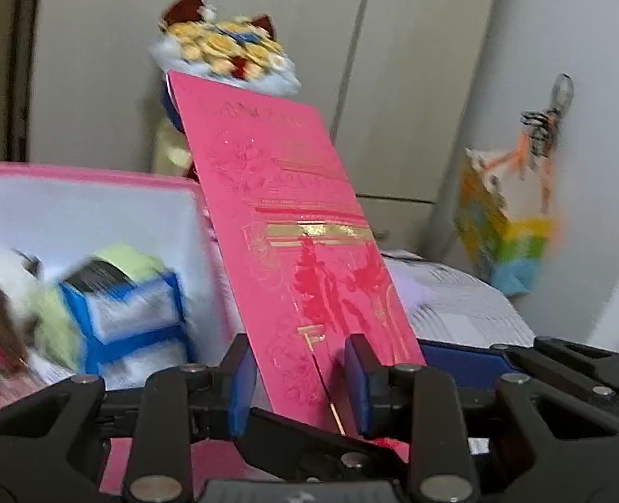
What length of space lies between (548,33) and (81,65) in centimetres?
102.6

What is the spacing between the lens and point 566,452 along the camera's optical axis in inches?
2.50

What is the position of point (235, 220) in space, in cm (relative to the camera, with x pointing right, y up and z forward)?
(-2.5, 1.1, 16.7)

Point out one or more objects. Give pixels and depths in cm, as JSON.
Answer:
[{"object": "open box", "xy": [28, 193], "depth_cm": 39.9}]

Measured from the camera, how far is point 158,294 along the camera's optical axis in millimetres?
352

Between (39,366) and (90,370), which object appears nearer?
(90,370)

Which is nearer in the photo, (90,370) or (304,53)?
(90,370)

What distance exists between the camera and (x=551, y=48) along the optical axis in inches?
36.59

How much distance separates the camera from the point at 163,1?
89.8 centimetres

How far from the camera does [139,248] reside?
454 mm

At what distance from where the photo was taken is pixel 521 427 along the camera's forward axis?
0.247 ft

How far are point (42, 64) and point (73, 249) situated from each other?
682 mm

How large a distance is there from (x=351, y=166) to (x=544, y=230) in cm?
52.1

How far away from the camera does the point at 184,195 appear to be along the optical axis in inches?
17.37

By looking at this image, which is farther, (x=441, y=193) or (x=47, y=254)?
(x=441, y=193)

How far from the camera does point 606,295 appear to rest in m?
0.752

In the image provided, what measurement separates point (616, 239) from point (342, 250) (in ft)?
2.482

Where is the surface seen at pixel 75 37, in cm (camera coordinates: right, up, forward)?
(-48.7, 44.3, 87.9)
